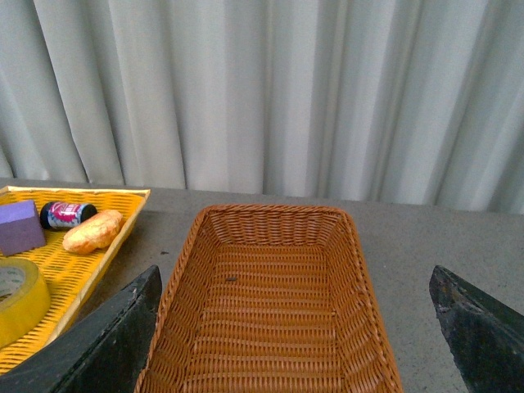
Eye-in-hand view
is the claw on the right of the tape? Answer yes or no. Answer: yes
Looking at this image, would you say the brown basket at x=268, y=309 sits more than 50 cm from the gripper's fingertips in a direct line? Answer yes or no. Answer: no
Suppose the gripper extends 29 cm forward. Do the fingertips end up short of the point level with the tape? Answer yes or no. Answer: no
